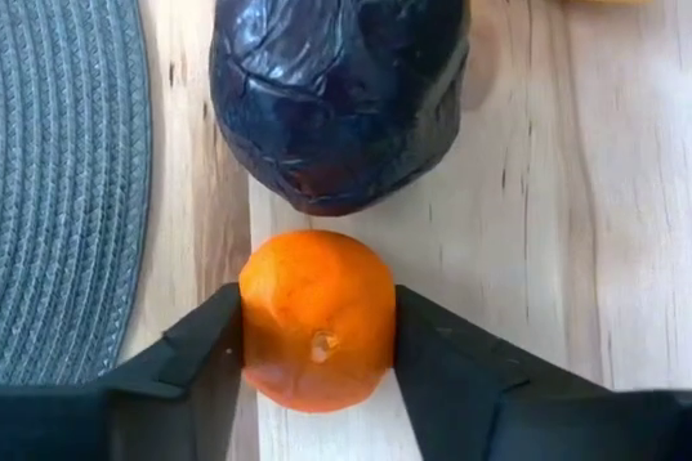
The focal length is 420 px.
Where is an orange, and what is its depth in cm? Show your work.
Position in the image: (317, 291)
Opposite edges: (317, 231), (317, 411)
Span in pixels = 411 - 231 = 180 px
Physical span: about 4.2 cm
Depth = focal length * physical span / span in pixels = 420 * 4.2 / 180 = 9.8 cm
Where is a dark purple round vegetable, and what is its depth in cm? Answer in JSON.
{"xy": [338, 68], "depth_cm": 6.8}
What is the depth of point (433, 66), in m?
0.070
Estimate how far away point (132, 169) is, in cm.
12.1
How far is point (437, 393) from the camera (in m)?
0.077
